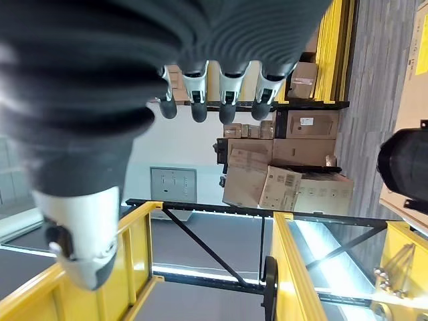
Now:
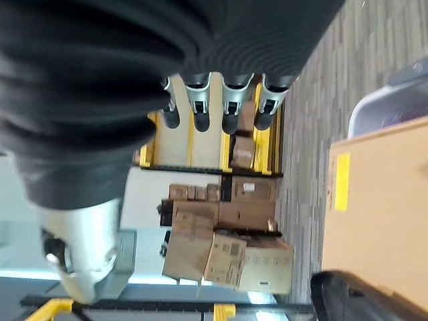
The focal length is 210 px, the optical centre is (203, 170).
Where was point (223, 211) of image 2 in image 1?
[277, 148]
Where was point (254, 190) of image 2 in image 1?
[312, 124]
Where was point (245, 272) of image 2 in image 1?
[300, 201]
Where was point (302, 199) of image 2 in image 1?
[371, 127]
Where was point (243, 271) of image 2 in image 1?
[297, 200]
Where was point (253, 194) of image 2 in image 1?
[310, 130]
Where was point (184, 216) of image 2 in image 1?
[239, 152]
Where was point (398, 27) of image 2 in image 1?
out of view
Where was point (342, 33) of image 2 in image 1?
out of view
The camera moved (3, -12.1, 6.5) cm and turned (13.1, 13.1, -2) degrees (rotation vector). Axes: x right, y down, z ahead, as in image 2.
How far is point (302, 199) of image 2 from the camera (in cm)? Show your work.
In image 1: (371, 127)
Lens distortion: small
Without the rotation = (371, 127) rotated by (-13.1, -13.1, 2) degrees = (302, 182)
Disparity in y = 182 − 199 = -17 px
Pixels from centre = 182 − 170 = 12 px
Depth = (focal length × move down − pixels from centre × move ahead) ÷ disparity = (210 × (-12.1) − 12 × 6.5) ÷ (-17) = (-2541 − 78) ÷ (-17) = -2619 ÷ (-17) = 154.1 cm
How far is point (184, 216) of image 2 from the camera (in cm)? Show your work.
In image 1: (239, 152)
Lens distortion: small
Without the rotation = (239, 152) rotated by (-13.1, -13.1, 2) degrees = (190, 201)
Disparity in y = 201 − 216 = -15 px
Pixels from centre = 201 − 170 = 31 px
Depth = (focal length × move down − pixels from centre × move ahead) ÷ disparity = (210 × (-12.1) − 31 × 6.5) ÷ (-15) = (-2541 − 201.5) ÷ (-15) = -2742.5 ÷ (-15) = 182.8 cm
